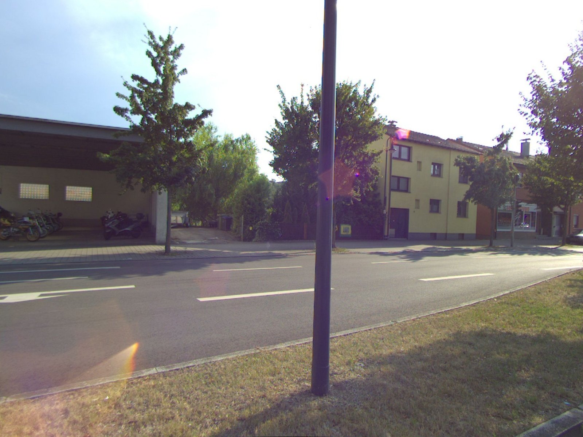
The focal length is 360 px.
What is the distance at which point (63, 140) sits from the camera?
18804 mm

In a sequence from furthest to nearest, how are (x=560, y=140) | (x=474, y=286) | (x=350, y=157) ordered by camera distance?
(x=350, y=157) → (x=474, y=286) → (x=560, y=140)

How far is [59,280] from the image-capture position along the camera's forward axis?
799cm

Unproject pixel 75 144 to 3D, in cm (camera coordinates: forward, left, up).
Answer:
(1909, 1141, 377)

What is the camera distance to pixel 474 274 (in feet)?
32.8

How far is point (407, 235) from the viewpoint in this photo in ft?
87.5

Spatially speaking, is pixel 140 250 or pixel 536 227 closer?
pixel 140 250

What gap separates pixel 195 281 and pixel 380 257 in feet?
27.4

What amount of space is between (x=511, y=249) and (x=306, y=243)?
454 inches

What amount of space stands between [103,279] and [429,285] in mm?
7330

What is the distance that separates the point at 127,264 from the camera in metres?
10.6

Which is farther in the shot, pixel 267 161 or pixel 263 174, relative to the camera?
pixel 263 174

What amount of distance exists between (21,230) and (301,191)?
1754 centimetres

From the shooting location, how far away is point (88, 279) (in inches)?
316

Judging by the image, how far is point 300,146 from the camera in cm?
1628

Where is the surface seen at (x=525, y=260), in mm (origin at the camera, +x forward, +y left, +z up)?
(14289, -9377, -1625)

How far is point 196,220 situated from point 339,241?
41.3ft

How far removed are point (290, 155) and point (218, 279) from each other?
31.5ft

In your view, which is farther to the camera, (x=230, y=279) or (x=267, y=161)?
(x=267, y=161)

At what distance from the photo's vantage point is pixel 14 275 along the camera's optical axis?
27.6 ft

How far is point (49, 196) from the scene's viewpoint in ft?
103

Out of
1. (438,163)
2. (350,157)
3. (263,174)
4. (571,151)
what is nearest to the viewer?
(571,151)

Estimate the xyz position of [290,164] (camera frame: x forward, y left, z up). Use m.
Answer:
(16.70, 0.03, 2.41)
